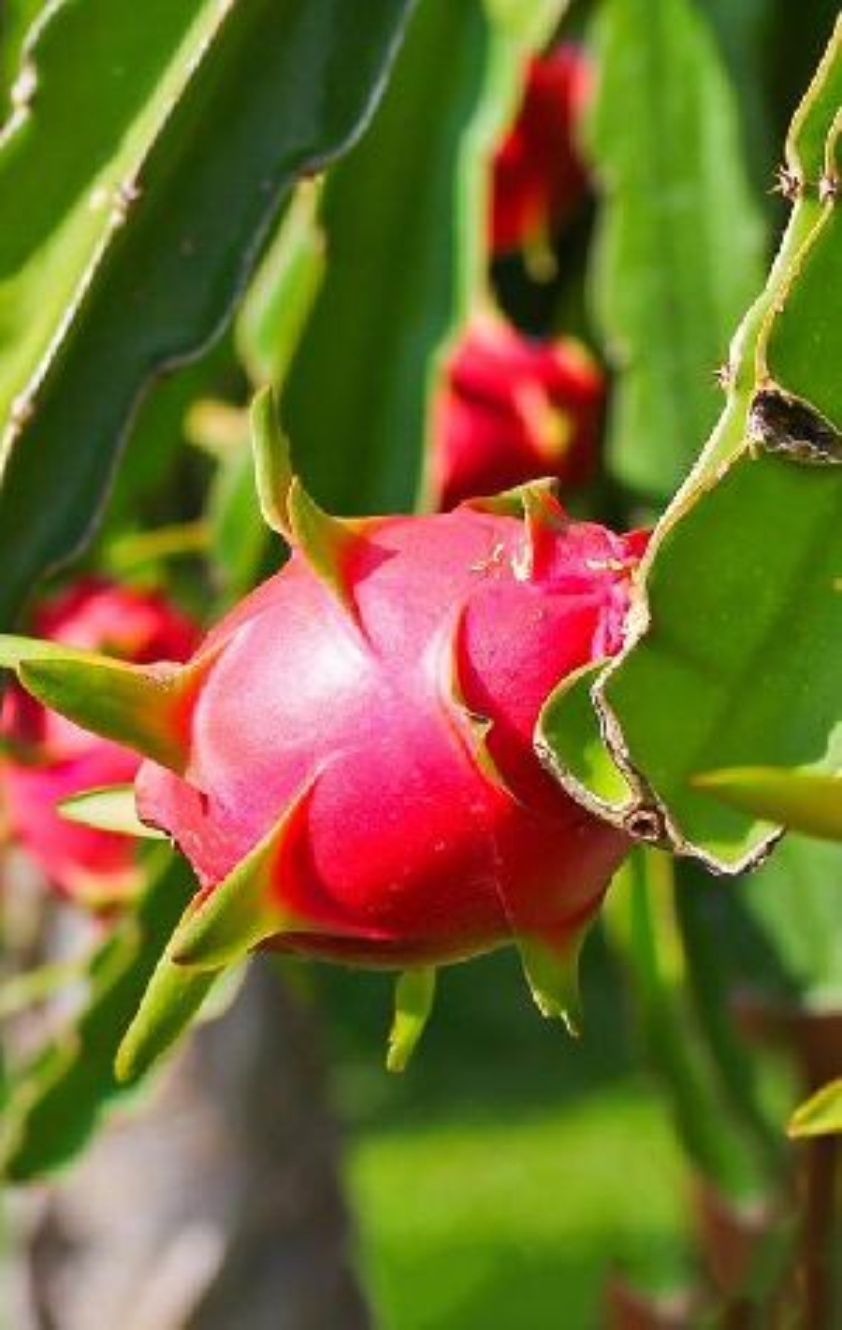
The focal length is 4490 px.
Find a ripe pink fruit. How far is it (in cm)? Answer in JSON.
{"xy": [397, 742], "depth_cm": 83.5}
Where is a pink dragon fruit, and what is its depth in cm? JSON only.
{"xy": [540, 152], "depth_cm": 137.7}
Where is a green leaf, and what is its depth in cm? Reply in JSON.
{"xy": [680, 1028], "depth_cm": 126.4}
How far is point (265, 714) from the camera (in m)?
0.84
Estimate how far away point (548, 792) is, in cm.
84.3
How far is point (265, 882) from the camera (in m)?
0.83
